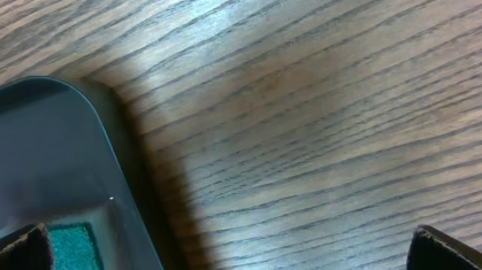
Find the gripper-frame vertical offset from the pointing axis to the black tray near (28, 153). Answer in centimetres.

down: 3.3 cm

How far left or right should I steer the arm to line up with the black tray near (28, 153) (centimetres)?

left: 10.7 cm

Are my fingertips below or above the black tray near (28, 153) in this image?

below

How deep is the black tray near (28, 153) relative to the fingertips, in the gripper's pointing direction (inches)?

3.8 in

